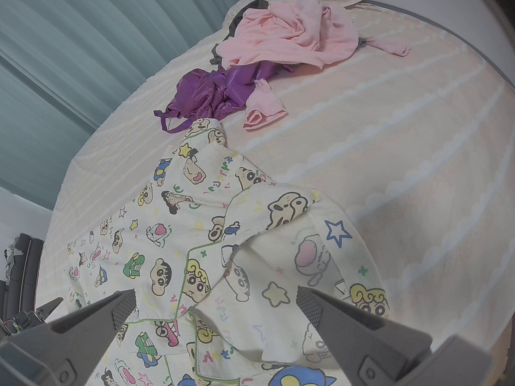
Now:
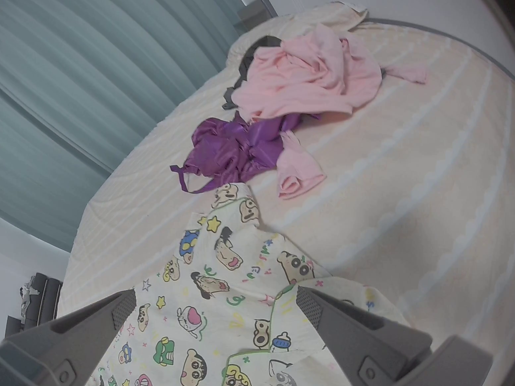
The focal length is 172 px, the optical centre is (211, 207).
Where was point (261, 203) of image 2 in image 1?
[229, 135]
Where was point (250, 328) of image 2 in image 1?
[207, 228]
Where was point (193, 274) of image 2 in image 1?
[163, 193]
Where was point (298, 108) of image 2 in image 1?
[270, 57]
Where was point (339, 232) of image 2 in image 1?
[291, 155]
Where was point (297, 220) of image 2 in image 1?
[257, 146]
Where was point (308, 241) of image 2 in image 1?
[264, 161]
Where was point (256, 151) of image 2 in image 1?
[229, 92]
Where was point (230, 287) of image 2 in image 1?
[194, 200]
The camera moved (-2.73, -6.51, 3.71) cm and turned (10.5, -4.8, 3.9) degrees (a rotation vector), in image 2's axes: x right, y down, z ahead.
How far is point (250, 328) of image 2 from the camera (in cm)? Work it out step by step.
In image 1: (207, 228)
Lens distortion: too large to triangulate
Estimated depth ~ 16.0 cm
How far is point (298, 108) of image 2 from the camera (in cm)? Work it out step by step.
In image 1: (270, 57)
Lens distortion: too large to triangulate
Estimated depth ~ 22.3 cm
